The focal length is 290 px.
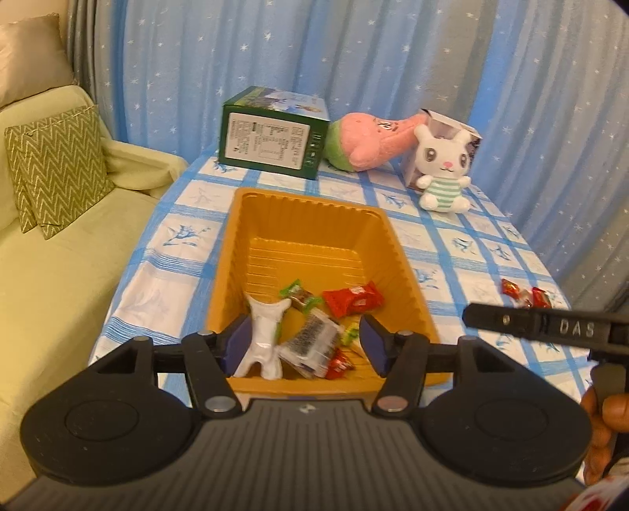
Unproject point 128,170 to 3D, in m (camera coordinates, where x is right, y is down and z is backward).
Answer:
(-0.697, -0.306, -0.969)

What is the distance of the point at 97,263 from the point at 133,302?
602mm

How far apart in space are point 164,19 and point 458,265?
3.965 feet

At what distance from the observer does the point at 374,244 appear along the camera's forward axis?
0.402m

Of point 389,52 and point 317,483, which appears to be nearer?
point 317,483

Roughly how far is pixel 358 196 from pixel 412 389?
0.531m

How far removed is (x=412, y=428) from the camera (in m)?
0.052

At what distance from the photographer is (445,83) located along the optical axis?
645mm

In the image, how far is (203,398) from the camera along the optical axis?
0.201 ft

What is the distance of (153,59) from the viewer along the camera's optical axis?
84.4 centimetres

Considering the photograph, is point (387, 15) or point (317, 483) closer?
point (317, 483)

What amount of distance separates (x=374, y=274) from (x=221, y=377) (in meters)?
0.331

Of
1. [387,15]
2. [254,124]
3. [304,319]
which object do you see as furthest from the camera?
[387,15]

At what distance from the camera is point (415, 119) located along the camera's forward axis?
1.924 feet

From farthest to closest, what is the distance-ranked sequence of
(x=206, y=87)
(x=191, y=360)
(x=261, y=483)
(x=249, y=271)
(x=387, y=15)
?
(x=206, y=87), (x=387, y=15), (x=249, y=271), (x=191, y=360), (x=261, y=483)

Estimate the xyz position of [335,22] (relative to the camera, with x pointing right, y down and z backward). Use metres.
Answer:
(0.084, -0.667, -0.673)

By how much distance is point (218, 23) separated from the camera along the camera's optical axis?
0.726m

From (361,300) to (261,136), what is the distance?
36.7cm

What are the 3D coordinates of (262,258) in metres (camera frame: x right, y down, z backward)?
(-0.058, 0.012, -0.386)

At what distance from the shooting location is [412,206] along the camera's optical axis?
59.0 cm

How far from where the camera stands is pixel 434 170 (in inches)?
21.86

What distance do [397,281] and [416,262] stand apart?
0.136 metres
